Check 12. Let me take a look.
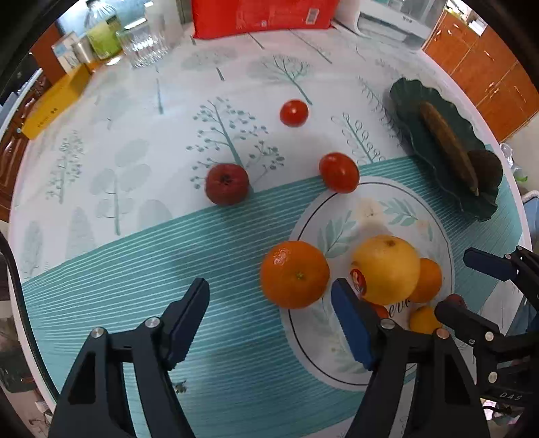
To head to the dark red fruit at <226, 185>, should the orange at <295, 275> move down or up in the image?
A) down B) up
B) up

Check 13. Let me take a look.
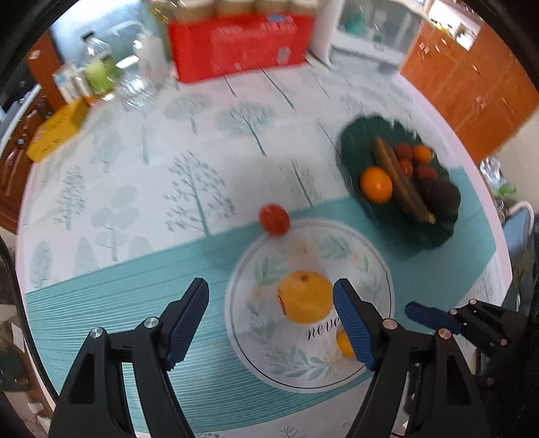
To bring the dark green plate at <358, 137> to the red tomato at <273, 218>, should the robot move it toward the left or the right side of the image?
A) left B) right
A) left

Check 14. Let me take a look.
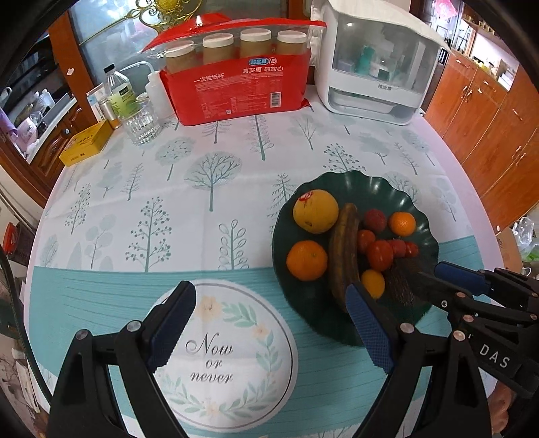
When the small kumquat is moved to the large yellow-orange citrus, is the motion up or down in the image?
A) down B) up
B) up

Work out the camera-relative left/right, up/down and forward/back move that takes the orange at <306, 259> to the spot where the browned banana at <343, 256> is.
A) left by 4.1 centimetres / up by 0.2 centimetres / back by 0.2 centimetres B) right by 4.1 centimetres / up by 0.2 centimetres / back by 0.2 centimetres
B) right by 4.1 centimetres / up by 0.2 centimetres / back by 0.2 centimetres

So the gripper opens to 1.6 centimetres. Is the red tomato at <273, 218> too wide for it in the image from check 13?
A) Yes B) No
A) Yes

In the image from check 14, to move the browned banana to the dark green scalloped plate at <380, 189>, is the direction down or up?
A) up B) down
A) up

